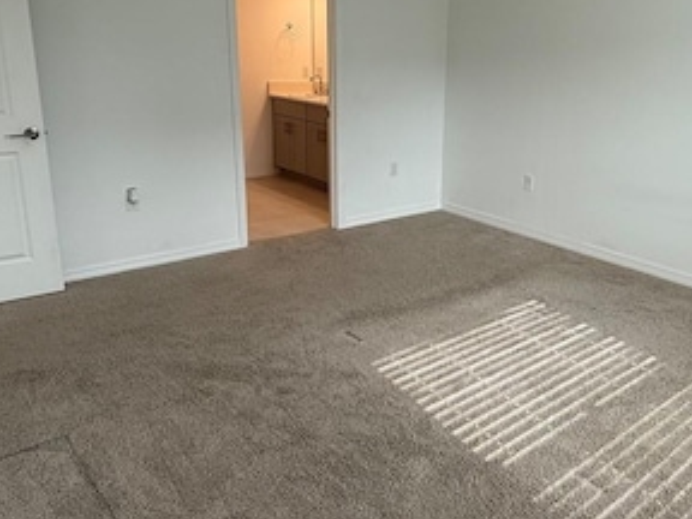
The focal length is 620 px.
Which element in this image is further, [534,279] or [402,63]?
[402,63]

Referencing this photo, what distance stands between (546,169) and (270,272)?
79.7 inches

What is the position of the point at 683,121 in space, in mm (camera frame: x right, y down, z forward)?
(1999, -818, 3315)

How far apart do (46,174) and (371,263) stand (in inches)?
72.4

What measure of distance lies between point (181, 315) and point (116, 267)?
873 millimetres

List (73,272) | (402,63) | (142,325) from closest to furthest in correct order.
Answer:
(142,325)
(73,272)
(402,63)

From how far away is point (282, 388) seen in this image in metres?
2.68

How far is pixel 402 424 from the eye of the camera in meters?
2.39

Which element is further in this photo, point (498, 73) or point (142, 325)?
point (498, 73)

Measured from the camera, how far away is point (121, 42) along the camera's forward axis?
367cm

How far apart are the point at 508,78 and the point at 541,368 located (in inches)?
97.9

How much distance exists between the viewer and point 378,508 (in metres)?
1.99

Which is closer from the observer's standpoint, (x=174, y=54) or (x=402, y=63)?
(x=174, y=54)

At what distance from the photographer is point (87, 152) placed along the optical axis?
149 inches

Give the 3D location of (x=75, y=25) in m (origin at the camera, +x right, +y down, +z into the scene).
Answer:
(-1.38, -1.26, 3.52)

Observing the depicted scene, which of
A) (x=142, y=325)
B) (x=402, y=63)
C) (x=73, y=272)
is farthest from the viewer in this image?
(x=402, y=63)

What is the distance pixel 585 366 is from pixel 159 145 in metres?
2.78

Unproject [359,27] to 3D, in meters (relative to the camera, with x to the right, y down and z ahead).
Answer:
(0.12, -1.67, 4.39)

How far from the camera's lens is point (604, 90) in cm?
371

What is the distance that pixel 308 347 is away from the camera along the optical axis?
301 centimetres

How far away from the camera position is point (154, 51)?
3773 mm

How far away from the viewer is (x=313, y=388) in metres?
2.67

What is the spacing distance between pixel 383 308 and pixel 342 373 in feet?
2.32
